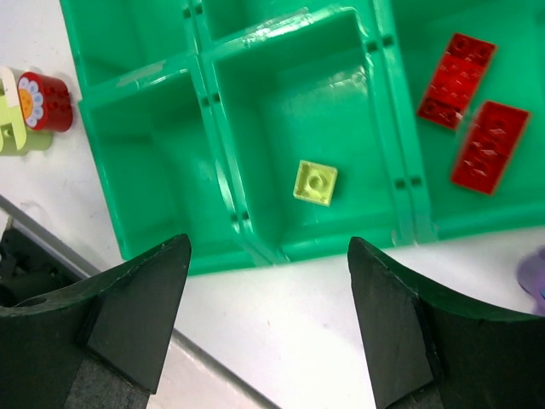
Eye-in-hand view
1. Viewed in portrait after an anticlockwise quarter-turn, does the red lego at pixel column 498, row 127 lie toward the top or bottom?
top
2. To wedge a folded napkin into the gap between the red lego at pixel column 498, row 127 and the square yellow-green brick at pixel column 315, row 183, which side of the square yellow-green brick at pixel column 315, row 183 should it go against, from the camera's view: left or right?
right
